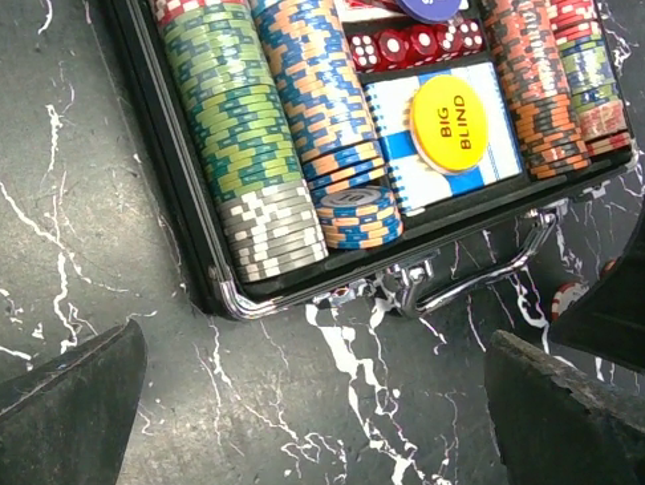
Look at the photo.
[request] lateral offset of the poker chip at (562, 302) from the gripper fingers? Measure in millimeters. A rough figure will do.
[reply] Right: 160 mm.
[request] How far does the hand have to reach forward to get level with the poker chip at (562, 302)? Measure in millimeters. A rough figure will do.
[reply] 138 mm.
